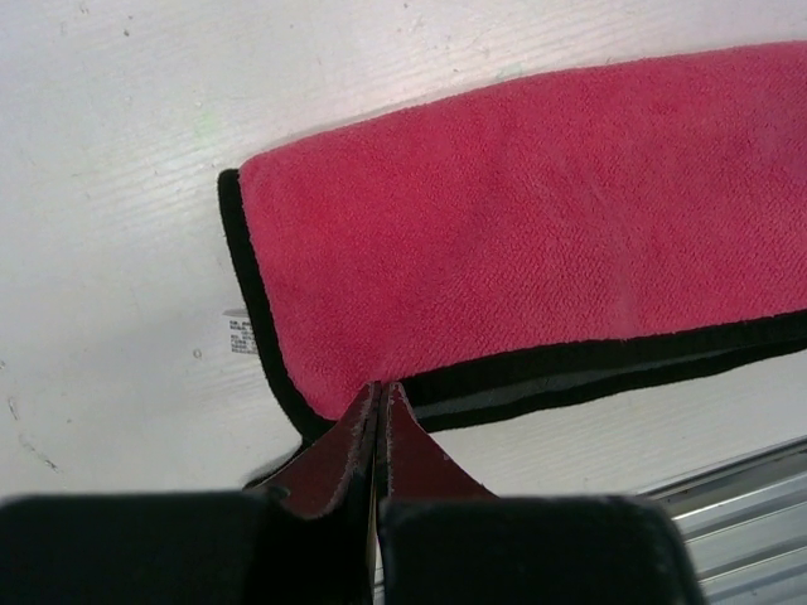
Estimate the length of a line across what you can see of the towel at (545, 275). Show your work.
Real span: about 15.7 cm
Edges: (504, 83), (573, 402)
Apparent span = sqrt((573 - 504)^2 + (402 - 83)^2) = 326 px
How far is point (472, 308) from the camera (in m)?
0.175
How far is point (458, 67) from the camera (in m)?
0.219
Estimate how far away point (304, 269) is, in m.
0.196
